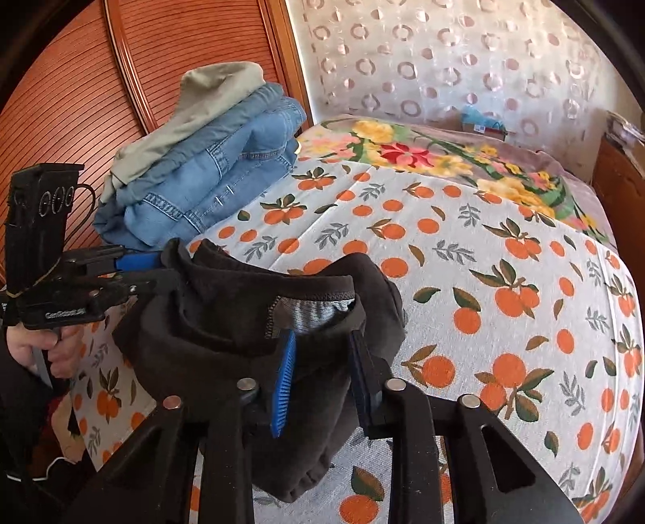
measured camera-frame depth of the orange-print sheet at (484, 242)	189mm
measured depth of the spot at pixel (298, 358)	118mm
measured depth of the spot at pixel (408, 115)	1516mm
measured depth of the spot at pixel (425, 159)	780mm
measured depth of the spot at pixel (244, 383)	76mm
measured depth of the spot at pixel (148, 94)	500mm
